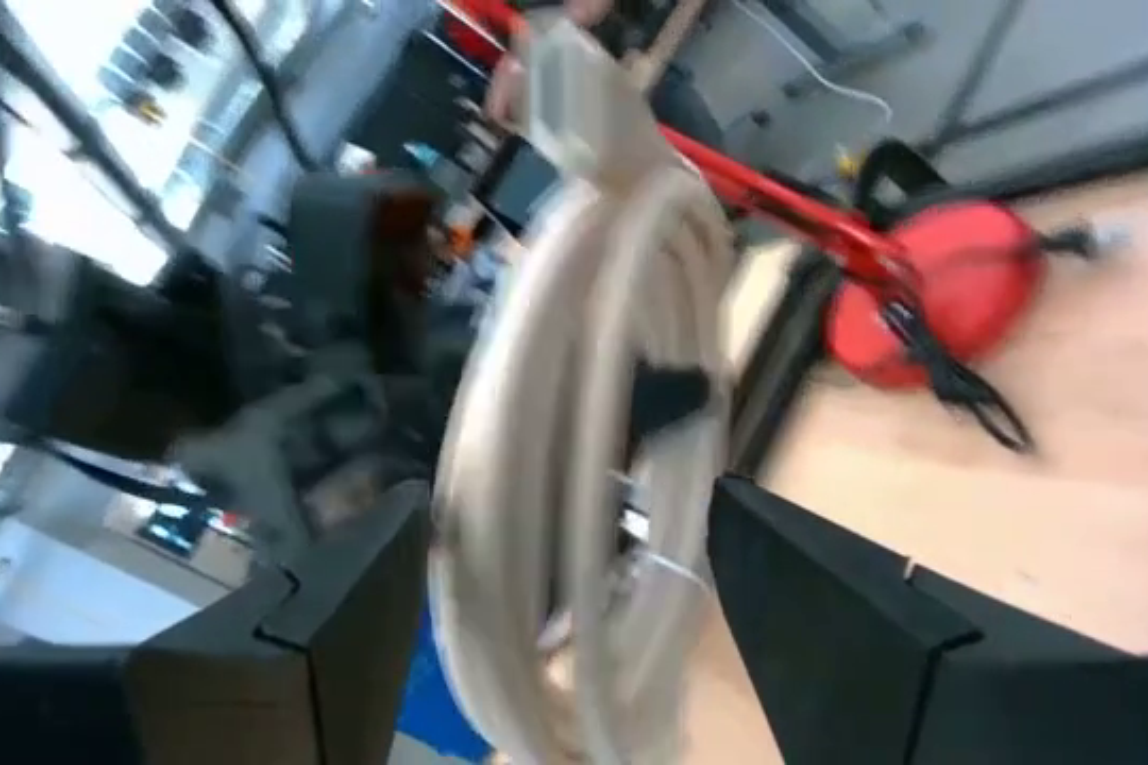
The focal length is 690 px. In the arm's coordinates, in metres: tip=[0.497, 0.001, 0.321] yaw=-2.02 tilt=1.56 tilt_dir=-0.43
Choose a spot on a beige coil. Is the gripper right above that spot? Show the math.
Beige coil: at (592, 404)
Going straight down, the gripper lands at: (565, 503)
Gap right in the picture ≈ 0.014 m
Gap up in the picture ≈ 0.009 m
Picture right, in the arm's axes = (cos(yaw), sin(yaw)) = (cos(-2.02), sin(-2.02)) = (-0.434, -0.901)
Picture up, in the arm's axes = (-sin(yaw), cos(yaw)) = (0.901, -0.434)
Move = gap right × picture right + gap up × picture up = 0.014 × (-0.434, -0.901) + 0.009 × (0.901, -0.434) = (0.002, -0.017) m
Target = tip + move = (0.497, 0.001) + (0.002, -0.017) = (0.499, -0.016) m
Distance to move = √(0.002² + (-0.017)²) = 0.017 m
Lined up (within 0.02 m)? 0.017 < 0.02, so yes
